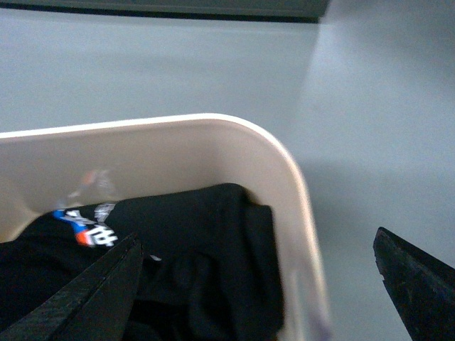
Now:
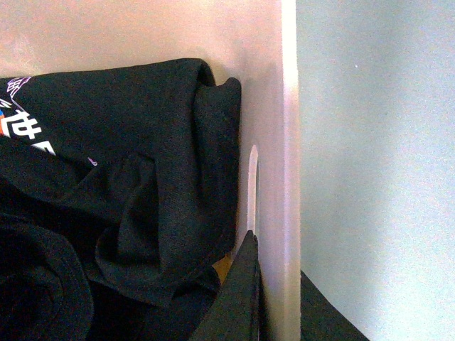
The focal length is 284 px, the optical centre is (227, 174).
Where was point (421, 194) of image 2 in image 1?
hidden
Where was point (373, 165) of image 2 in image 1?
hidden
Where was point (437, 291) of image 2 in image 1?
out of view
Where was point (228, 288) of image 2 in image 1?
on the gripper
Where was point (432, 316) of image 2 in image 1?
out of view
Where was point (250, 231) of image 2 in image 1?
on the gripper
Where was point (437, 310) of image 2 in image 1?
out of view
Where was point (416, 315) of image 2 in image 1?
out of view
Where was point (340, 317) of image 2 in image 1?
on the gripper
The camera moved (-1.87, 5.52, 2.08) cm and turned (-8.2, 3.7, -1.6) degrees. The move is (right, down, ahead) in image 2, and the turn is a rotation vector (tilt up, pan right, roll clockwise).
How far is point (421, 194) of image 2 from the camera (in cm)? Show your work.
Match in image 1: hidden, so can't triangulate
Depth by eye ≈ 34.5 cm
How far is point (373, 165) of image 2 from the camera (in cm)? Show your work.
Match in image 1: hidden, so can't triangulate
Depth by eye ≈ 34.9 cm
